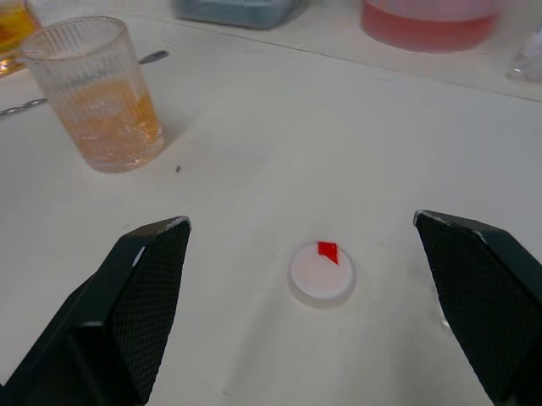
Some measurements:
Q1. which one is more distant pixel (x=353, y=390) or the white cap near (x=321, y=272)
Use a full sentence.
A1. Of pixel (x=353, y=390) and the white cap near (x=321, y=272), the one farther from the camera is the white cap near (x=321, y=272).

Q2. Estimate how far from the lens pixel (x=254, y=31) is. Tell me briefly.
A2. The scene depth at pixel (x=254, y=31) is 423 millimeters.

Q3. How far does the camera sit from pixel (x=373, y=319)? Tell me briefly.
A3. Pixel (x=373, y=319) has a depth from the camera of 175 millimeters.

